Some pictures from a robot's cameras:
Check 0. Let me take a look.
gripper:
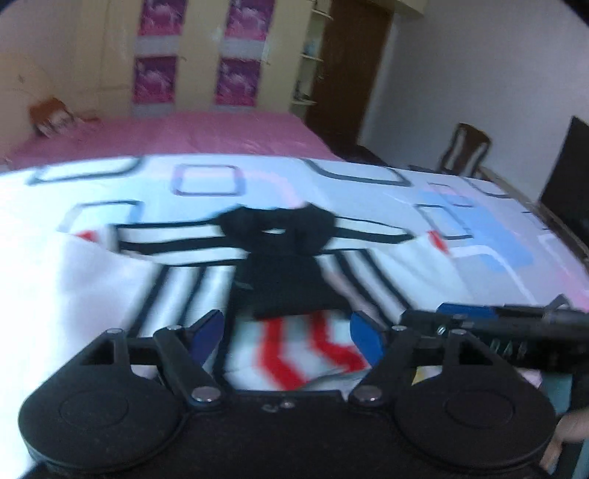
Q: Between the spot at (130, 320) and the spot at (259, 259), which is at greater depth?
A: My answer is the spot at (259, 259).
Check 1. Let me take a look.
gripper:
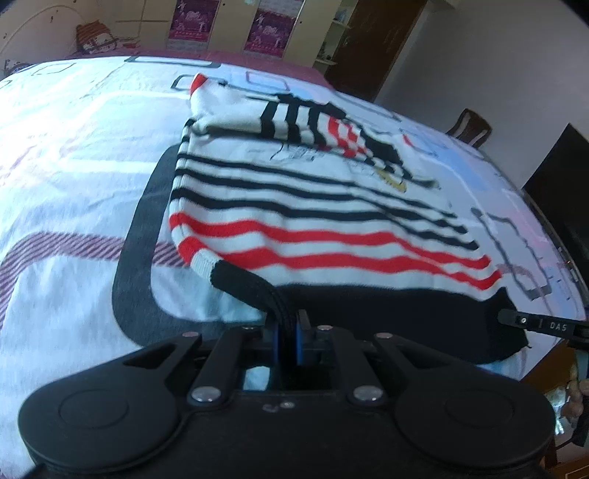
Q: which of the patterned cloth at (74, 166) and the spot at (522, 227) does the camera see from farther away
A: The spot at (522, 227) lies farther out.
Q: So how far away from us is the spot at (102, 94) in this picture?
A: Depth: 12.6 inches.
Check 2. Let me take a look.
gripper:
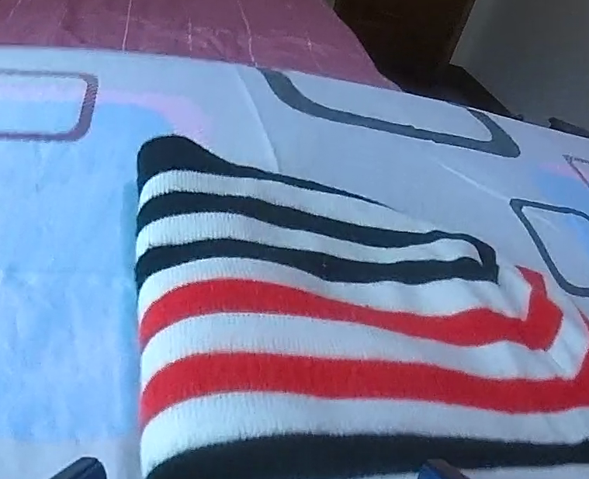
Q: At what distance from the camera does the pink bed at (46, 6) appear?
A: Close to 47.5 inches.
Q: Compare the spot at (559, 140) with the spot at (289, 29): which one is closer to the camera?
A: That's the spot at (559, 140).
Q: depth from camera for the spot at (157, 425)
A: Depth: 6.6 inches.
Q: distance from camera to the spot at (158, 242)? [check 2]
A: 9.5 inches from the camera.
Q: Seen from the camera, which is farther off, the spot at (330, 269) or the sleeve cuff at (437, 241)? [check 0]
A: The sleeve cuff at (437, 241) is further away.
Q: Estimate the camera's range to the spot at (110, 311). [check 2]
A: Around 9.5 inches.
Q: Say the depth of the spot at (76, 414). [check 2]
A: That's 7.7 inches.
